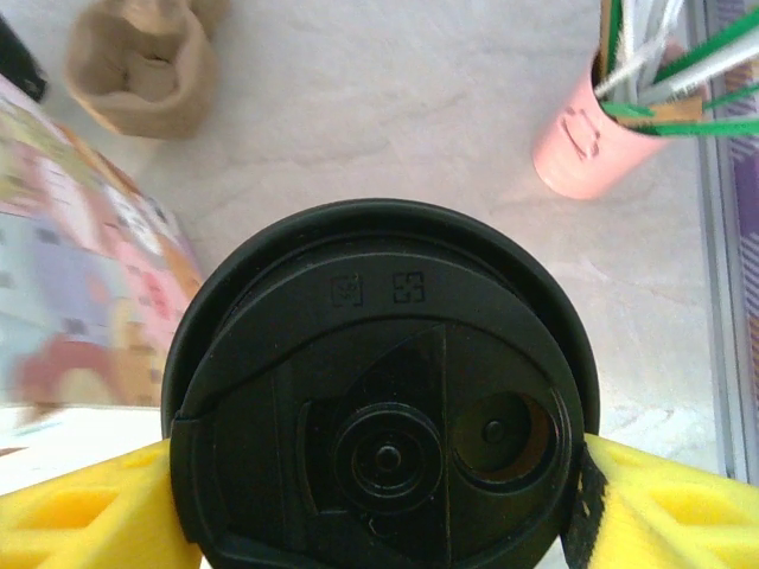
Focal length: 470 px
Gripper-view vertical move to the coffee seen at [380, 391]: Up.
